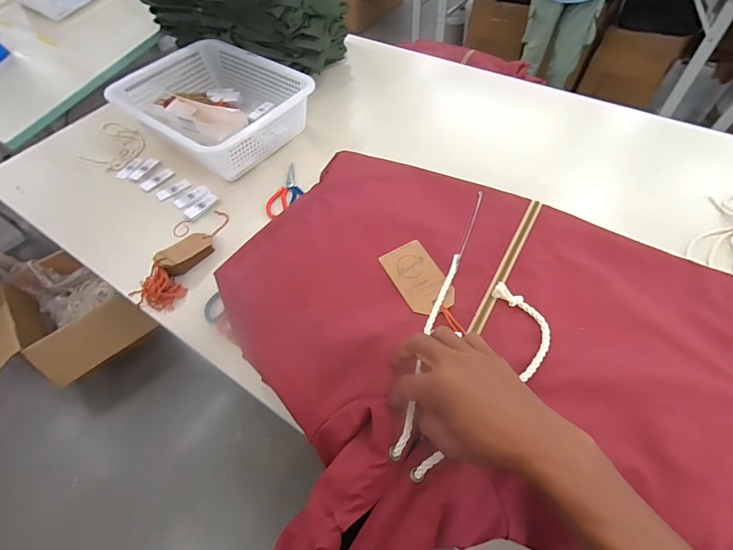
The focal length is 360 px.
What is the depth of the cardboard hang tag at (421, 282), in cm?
43.9
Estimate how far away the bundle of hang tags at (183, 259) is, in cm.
77.2
